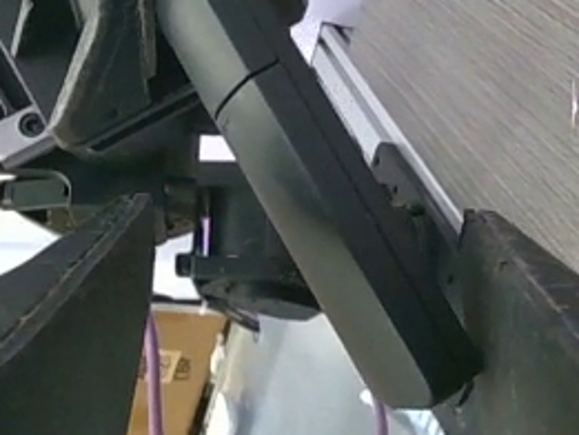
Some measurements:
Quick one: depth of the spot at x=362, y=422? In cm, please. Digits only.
61.2
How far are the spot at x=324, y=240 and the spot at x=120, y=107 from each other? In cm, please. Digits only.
6.6
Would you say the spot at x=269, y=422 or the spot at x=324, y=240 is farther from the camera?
spot at x=269, y=422
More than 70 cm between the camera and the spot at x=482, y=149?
Nope
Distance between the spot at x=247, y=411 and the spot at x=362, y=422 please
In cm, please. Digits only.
28.3
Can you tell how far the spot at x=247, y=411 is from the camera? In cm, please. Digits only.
87.6
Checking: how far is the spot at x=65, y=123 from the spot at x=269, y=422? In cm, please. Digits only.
66.3
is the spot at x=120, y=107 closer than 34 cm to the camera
Yep
